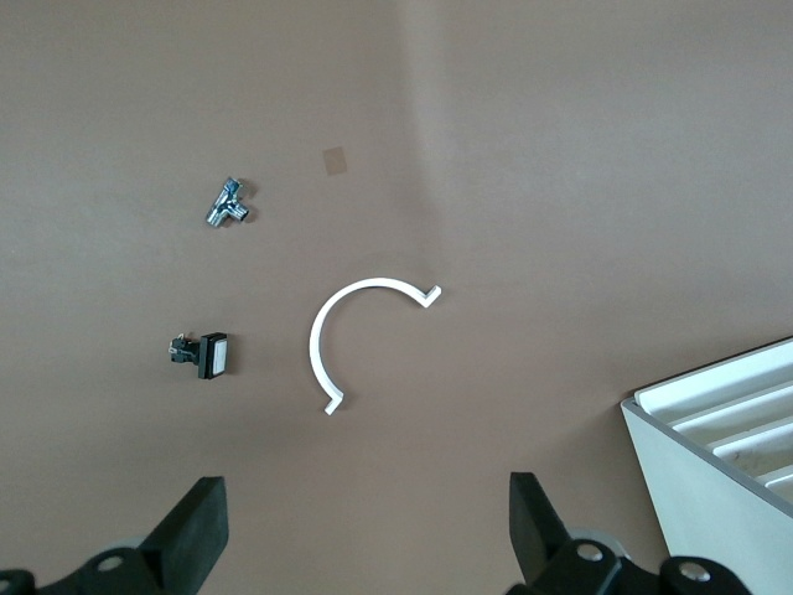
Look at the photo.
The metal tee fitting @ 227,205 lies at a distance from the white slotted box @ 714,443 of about 22 inches.
